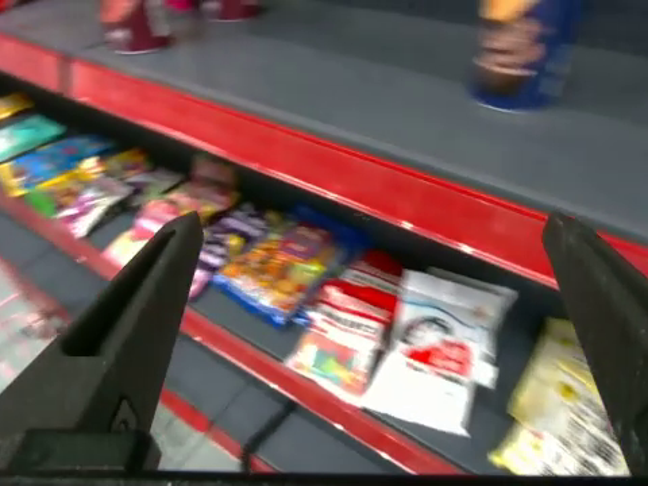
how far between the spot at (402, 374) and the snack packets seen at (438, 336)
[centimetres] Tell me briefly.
Roughly 7.6 centimetres in a straight line.
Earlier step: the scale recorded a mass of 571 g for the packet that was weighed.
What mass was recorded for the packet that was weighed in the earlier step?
571 g
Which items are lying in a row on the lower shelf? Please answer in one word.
Packets
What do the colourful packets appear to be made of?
They appear to be made of flexible plastic film.
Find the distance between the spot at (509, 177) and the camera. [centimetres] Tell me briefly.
Looks like 28.8 centimetres.
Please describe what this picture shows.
The picture shows a blurry view, framed by two dark gripper fingers, of colourful snack packets lying in a row on a dark shelf with red edging.
